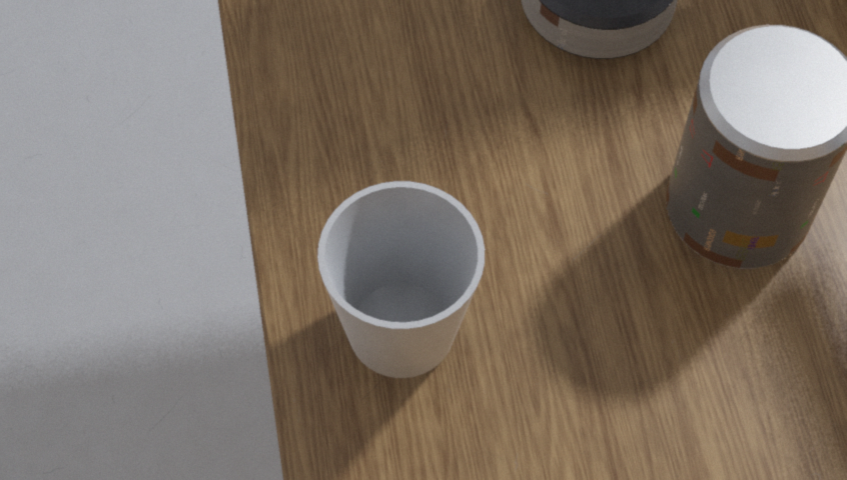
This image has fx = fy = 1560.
Could you estimate how much farther the surface at (59,67) is from the camera than the cup near (401,273)?
1: 255 mm
2: 389 mm
3: 905 mm
4: 593 mm
Answer:
3
Work out how far the surface at (754,321) is from the camera's viewpoint.
1: 1611 mm
2: 767 mm
Answer:
2
How far apart are the can near (759,146) and the surface at (726,197) in real space, point to point?
1: 19 mm
2: 45 mm
3: 13 mm
4: 29 mm
Answer:
2
Looking at this photo, is the can near (759,146) farther from the camera than the surface at (564,22)?
1: No
2: Yes
Answer:
1
How far is the surface at (844,180) from where the picture was taken?
1: 806 mm
2: 1551 mm
3: 419 mm
4: 2986 mm
Answer:
1
What's the length of the vector from the surface at (598,299) to the surface at (845,145)?
1: 248 mm
2: 145 mm
Answer:
2
